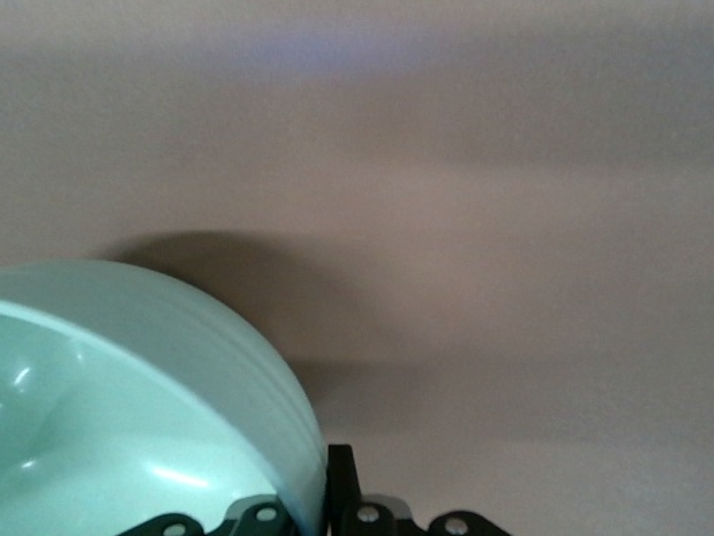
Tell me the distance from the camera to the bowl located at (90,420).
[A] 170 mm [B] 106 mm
A
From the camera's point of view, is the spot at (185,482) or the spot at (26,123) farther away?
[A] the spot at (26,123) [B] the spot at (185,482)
B
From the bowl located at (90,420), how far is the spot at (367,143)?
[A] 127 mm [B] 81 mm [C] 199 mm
A
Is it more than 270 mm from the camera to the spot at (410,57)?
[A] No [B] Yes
A
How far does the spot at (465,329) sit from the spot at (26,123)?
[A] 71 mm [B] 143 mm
B
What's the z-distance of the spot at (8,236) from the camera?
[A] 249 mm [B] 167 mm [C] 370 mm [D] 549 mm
B
